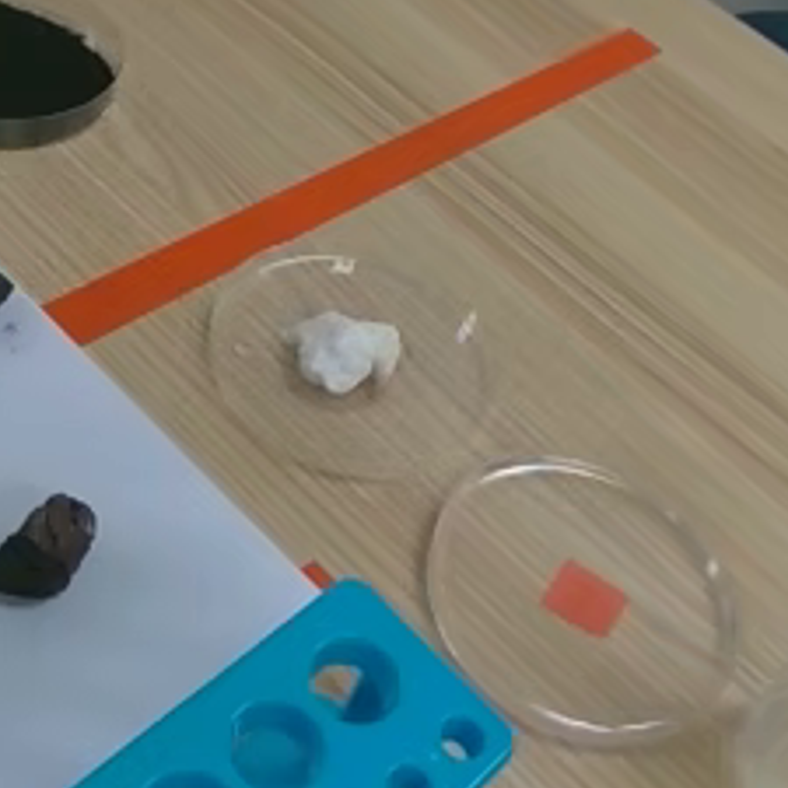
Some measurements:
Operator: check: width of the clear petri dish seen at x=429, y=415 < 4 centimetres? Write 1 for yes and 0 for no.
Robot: 0
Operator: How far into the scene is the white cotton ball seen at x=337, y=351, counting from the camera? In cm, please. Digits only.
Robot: 42.1
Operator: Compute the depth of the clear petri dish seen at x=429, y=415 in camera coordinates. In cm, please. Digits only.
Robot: 42.8
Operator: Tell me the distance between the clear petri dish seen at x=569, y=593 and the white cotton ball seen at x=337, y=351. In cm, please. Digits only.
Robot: 9.9
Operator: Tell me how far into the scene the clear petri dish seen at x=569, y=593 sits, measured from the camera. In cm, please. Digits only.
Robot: 39.4
